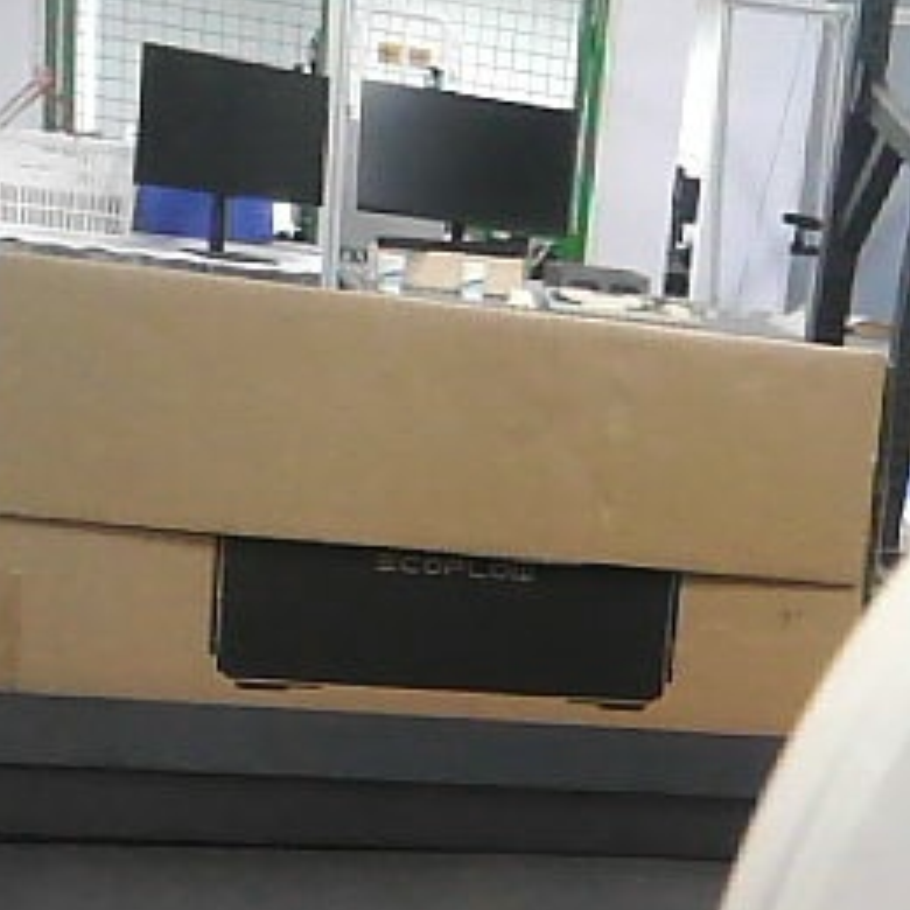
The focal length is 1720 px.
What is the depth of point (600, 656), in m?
0.967
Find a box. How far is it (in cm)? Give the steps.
Position in the image: (264, 491)
Opposite edges: (407, 710), (436, 301)
Span in the image = √((436 − 407)² + (710 − 301)²) = 410 px
Real span ≈ 22.0 cm
Depth = focal length × real span ÷ span in the image = 1720 × 22.0 ÷ 410 = 92.3 cm
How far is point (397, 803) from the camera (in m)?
0.919
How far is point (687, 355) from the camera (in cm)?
92.3
